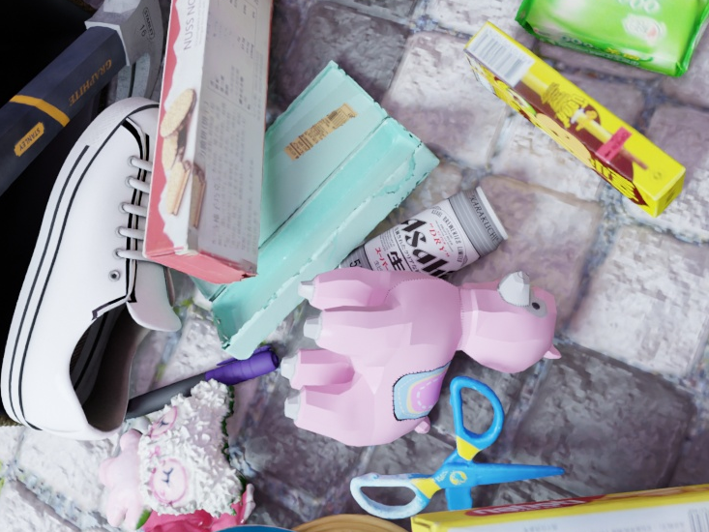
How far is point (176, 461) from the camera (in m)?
0.561
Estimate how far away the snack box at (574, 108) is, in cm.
54.4
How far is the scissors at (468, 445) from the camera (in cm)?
52.3
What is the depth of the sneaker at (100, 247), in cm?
61.4
